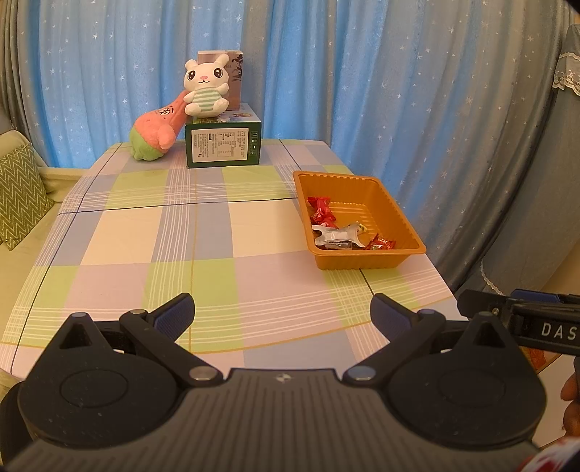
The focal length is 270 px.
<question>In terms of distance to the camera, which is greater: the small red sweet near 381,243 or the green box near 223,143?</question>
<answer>the green box</answer>
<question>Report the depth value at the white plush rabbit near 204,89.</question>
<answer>624 mm</answer>
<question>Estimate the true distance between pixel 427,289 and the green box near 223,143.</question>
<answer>600 mm</answer>
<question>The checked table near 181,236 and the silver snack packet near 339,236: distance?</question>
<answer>296 mm</answer>
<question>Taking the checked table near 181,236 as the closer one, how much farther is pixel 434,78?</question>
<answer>341 mm</answer>
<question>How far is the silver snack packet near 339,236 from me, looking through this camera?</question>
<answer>490 mm</answer>
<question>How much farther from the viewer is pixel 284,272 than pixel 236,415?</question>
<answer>407 mm</answer>
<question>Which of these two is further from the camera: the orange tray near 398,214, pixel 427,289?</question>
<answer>the orange tray near 398,214</answer>
